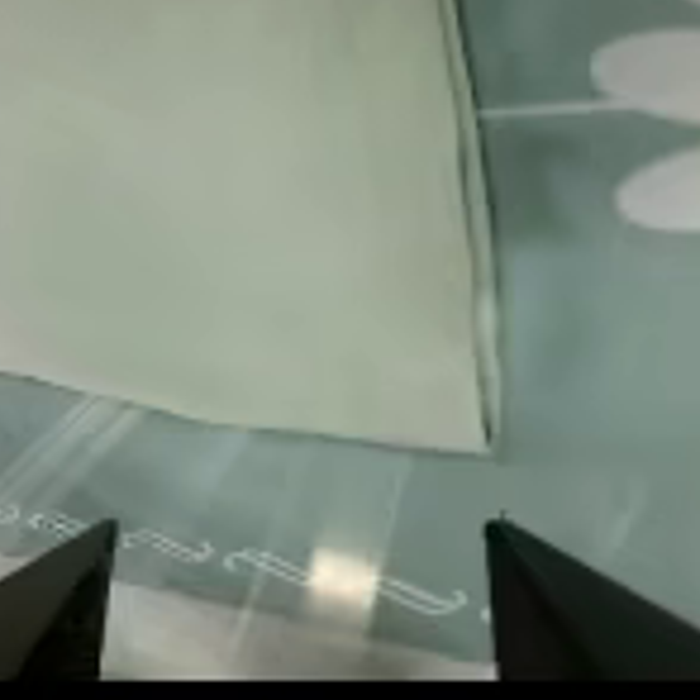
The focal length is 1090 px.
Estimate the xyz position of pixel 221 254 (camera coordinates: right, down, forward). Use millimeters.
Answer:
(-25, -19, 214)

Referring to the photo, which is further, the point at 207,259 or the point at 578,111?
the point at 207,259

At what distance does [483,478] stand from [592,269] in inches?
2.25

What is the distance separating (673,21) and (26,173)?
0.439 feet

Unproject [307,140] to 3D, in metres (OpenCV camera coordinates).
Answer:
(-0.007, -0.036, 0.188)

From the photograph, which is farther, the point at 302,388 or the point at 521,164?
the point at 302,388

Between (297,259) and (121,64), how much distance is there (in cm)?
4.8

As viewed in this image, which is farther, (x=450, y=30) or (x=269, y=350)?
(x=269, y=350)

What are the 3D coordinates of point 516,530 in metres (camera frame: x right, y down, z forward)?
(0.029, 0.032, 0.192)

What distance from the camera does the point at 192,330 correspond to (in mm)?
231

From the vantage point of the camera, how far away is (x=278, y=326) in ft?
0.719

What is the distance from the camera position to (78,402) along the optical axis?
270 millimetres

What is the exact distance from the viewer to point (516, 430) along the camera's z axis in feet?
0.677

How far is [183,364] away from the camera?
0.240 meters

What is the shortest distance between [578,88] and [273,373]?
94 millimetres

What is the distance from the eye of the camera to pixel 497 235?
184 mm

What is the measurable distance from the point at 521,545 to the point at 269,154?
80 millimetres

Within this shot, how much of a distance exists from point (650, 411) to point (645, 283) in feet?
0.087

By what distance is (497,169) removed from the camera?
0.575 feet

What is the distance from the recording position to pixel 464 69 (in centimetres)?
16.8

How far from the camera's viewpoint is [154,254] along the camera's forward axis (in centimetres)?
22.0
